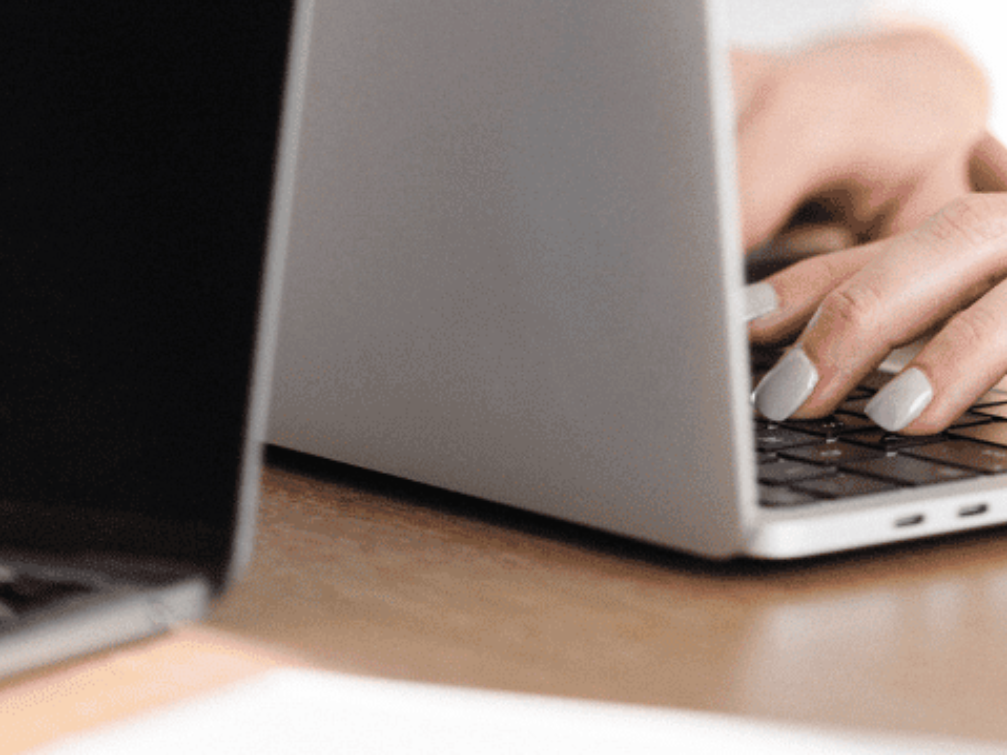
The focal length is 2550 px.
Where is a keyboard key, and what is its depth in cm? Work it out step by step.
Pixel: (907, 470)
Opposite edges: (844, 463), (976, 476)
Span in pixels = √((976 - 844)² + (476 - 463)²) = 133 px
Physical span ≈ 2.9 cm
Distance = focal length × physical span / span in pixels = 2550 × 2.9 / 133 = 55.6 cm
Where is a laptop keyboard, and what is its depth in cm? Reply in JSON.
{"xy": [919, 457], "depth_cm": 57.2}
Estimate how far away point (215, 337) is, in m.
0.48
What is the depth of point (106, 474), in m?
0.49
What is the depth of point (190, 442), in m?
0.49
